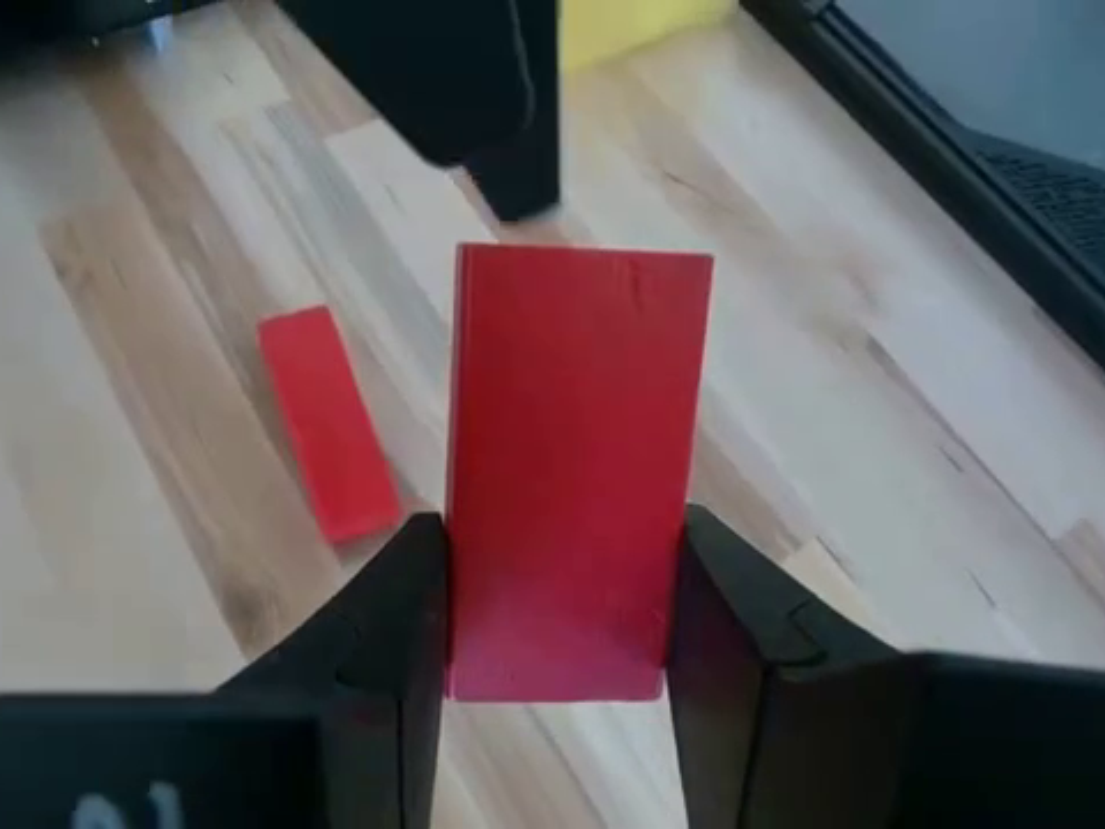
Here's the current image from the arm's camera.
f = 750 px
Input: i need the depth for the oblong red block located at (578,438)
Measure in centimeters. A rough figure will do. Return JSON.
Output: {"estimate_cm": 9}
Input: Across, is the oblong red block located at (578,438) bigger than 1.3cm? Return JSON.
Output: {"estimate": true}
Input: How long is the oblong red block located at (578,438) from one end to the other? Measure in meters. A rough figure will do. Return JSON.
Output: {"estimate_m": 0.06}
